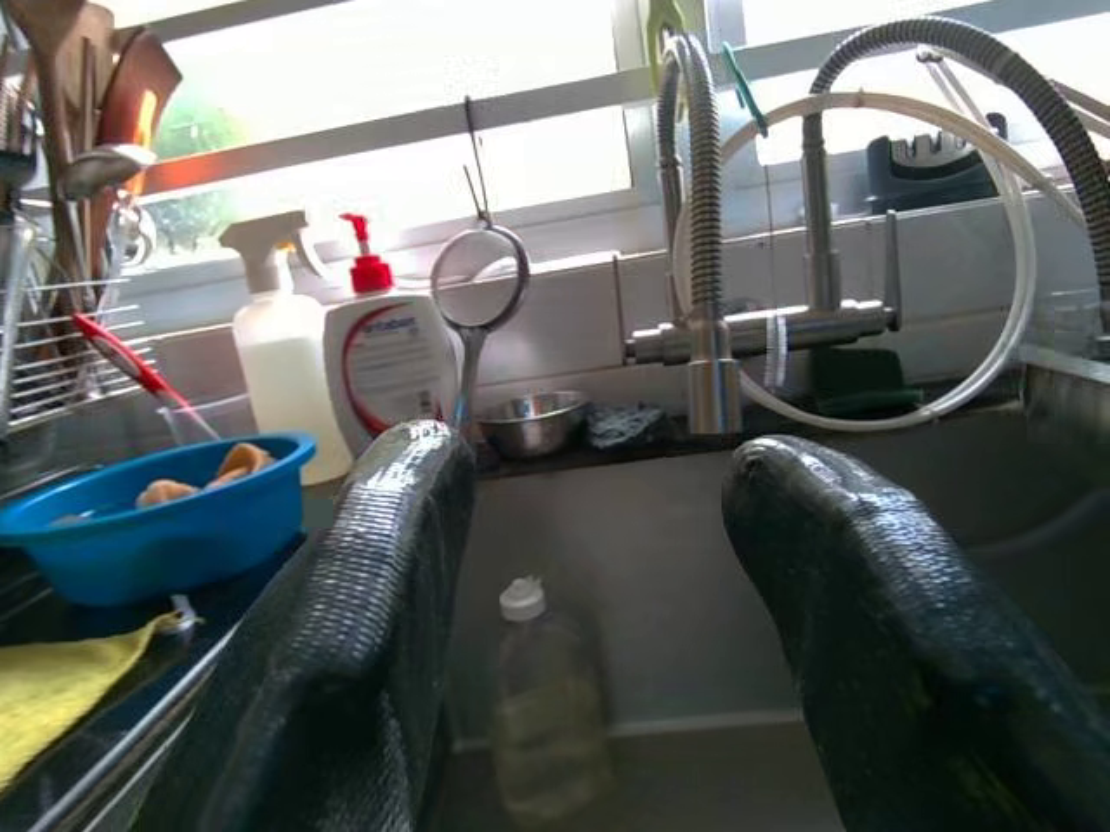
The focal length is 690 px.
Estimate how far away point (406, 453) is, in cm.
8.4
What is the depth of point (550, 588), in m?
0.525
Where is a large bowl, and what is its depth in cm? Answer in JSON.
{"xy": [110, 553], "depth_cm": 33.5}
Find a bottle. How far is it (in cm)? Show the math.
Pixel: (552, 767)
Endpoints: (496, 707), (597, 691)
Size in the image = √((597 - 496)² + (707 - 691)²) = 102 px
Actual size ≈ 7.3 cm
Depth = focal length × actual size / size in the image = 690 × 7.3 / 102 = 49.4 cm
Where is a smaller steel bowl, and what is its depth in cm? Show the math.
Pixel: (529, 425)
Endpoints: (486, 436), (584, 414)
Size in the image = √((584 - 486)² + (436 - 414)²) = 100 px
Actual size ≈ 7.4 cm
Depth = focal length × actual size / size in the image = 690 × 7.4 / 100 = 51.1 cm
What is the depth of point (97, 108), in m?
0.492
